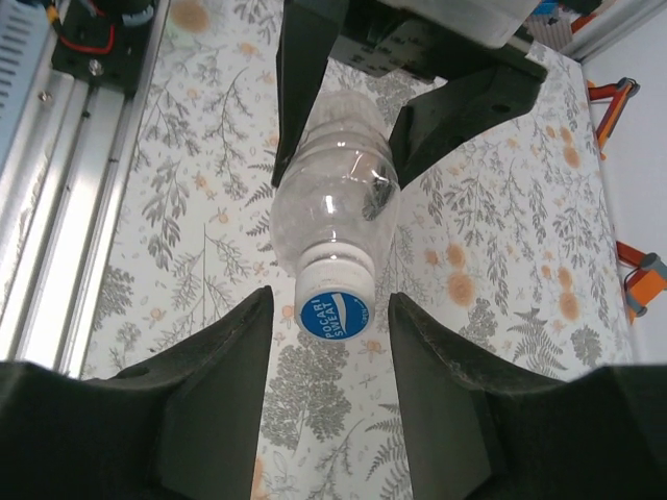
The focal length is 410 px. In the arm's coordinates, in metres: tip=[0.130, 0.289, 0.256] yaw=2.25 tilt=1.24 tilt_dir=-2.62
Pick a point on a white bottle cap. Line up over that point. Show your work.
White bottle cap: at (334, 305)
Where the gripper would land: (330, 301)
Error right in the picture: about 0.000 m
Error up in the picture: about -0.003 m
Picture right, in the arm's axes = (cos(yaw), sin(yaw)) = (cos(2.25), sin(2.25)) = (-0.628, 0.778)
Picture up, in the arm's axes = (-sin(yaw), cos(yaw)) = (-0.778, -0.628)
Move = error right * picture right + error up * picture up = 0.000 * (-0.628, 0.778) + (-0.003) * (-0.778, -0.628) = (0.002, 0.002) m
Target = tip + move = (0.130, 0.289) + (0.002, 0.002) = (0.132, 0.291) m
Distance to move = sqrt(0.002^2 + 0.002^2) = 0.003 m
Lined up to begin with (within 0.02 m)? 0.003 < 0.02, so yes
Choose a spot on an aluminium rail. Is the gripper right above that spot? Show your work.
Aluminium rail: at (63, 177)
Where the gripper would land: (330, 301)
Error right in the picture: about -0.141 m
Error up in the picture: about 0.141 m
Picture right, in the arm's axes = (cos(yaw), sin(yaw)) = (cos(2.25), sin(2.25)) = (-0.628, 0.778)
Picture up, in the arm's axes = (-sin(yaw), cos(yaw)) = (-0.778, -0.628)
Move = error right * picture right + error up * picture up = -0.141 * (-0.628, 0.778) + 0.141 * (-0.778, -0.628) = (-0.021, -0.198) m
Target = tip + move = (0.130, 0.289) + (-0.021, -0.198) = (0.109, 0.091) m
Distance to move = sqrt((-0.021)^2 + (-0.198)^2) = 0.199 m
Lined up (within 0.02 m)? 0.199 >= 0.02, so no
